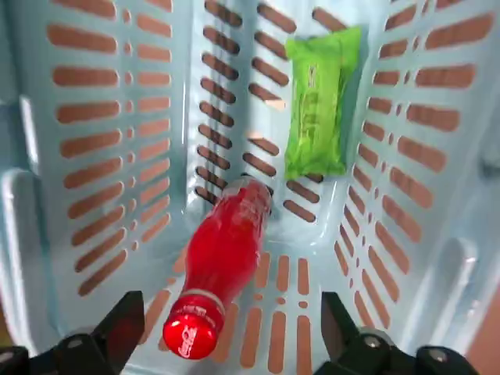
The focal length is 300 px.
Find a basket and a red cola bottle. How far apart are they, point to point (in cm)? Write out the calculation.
Basket: at (94, 117), depth ≈ 18.4 cm
Red cola bottle: at (224, 257), depth ≈ 17.4 cm
Gap across the image ≈ 11.6 cm
Depth gap = 18.4 − 17.4 = 1.0 cm
Distance = √(gap across the image² + depth gap²) = √(11.6² + 1.0²) = 11.6 cm
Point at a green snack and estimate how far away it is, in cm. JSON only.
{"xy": [319, 101], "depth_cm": 24.3}
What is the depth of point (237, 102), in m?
0.287
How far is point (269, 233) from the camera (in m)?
0.326
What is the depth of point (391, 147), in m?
0.199
